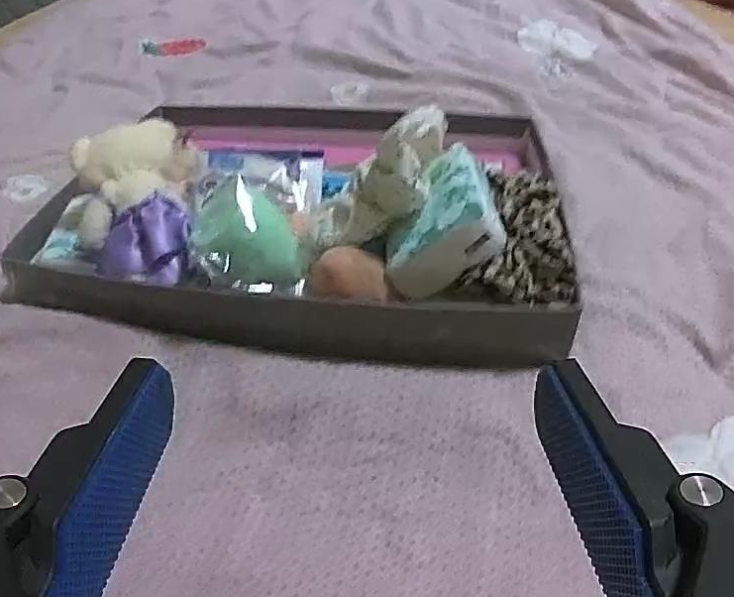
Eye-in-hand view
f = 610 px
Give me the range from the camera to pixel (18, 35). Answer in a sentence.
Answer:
The z-distance from the camera to pixel (18, 35) is 26.8 inches.
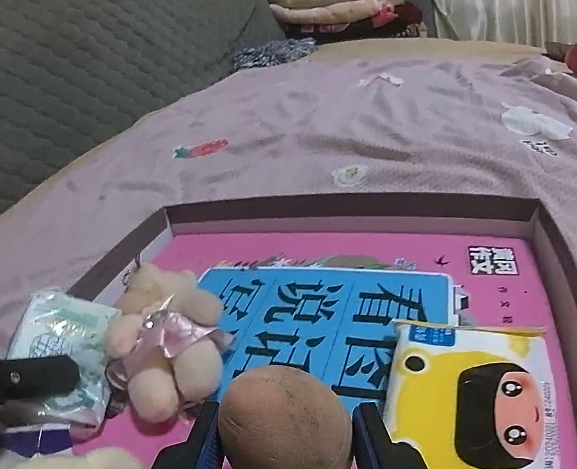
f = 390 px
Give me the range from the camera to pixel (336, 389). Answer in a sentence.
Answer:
The z-distance from the camera to pixel (336, 389) is 6.5 inches.
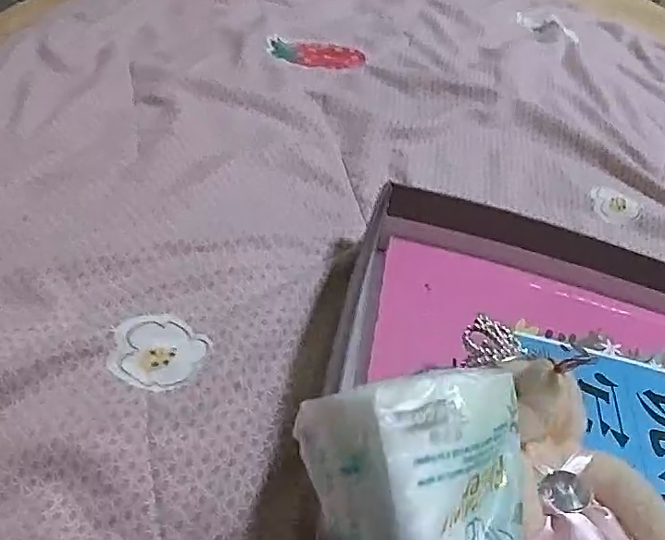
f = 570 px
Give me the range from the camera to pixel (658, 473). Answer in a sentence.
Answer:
The z-distance from the camera to pixel (658, 473) is 7.5 inches.
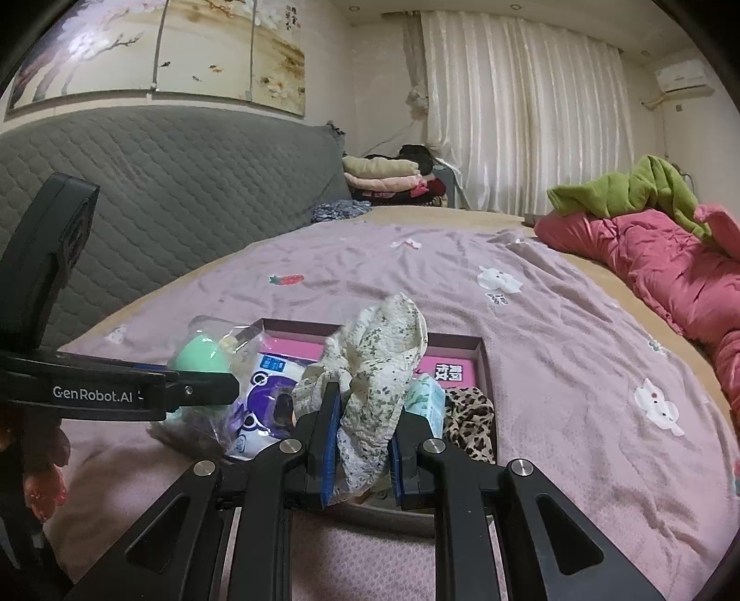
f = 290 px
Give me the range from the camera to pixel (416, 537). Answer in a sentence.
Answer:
The z-distance from the camera to pixel (416, 537) is 5.6 inches.
